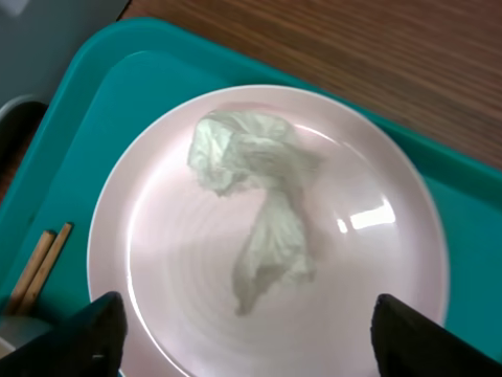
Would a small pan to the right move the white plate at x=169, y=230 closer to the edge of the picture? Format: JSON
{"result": "yes"}
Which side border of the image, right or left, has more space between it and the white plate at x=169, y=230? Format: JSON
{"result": "right"}
